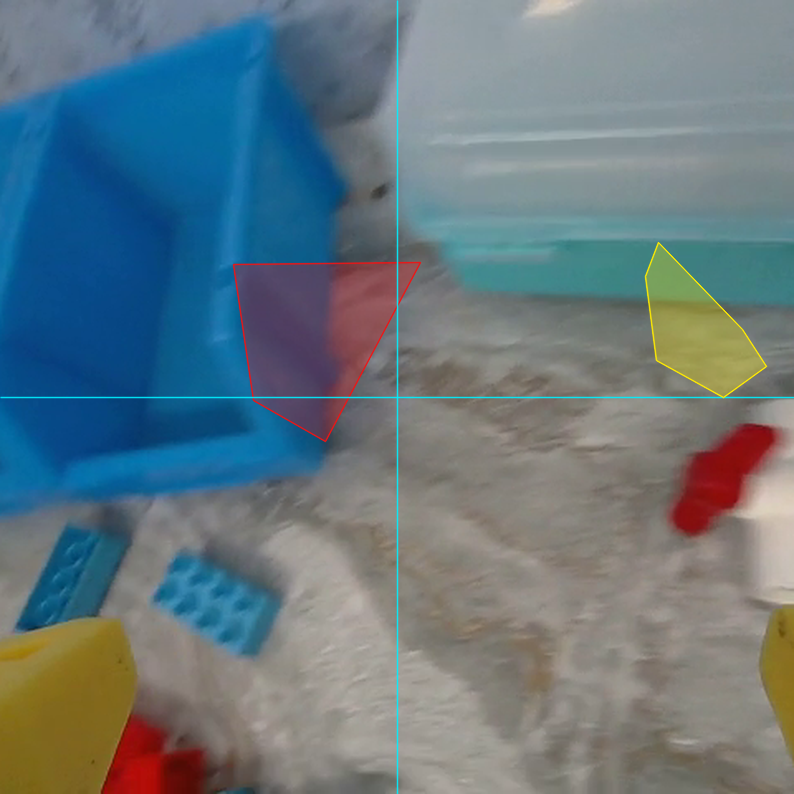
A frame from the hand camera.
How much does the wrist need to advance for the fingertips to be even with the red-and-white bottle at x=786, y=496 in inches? 5.5
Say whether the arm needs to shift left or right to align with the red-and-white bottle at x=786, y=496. right
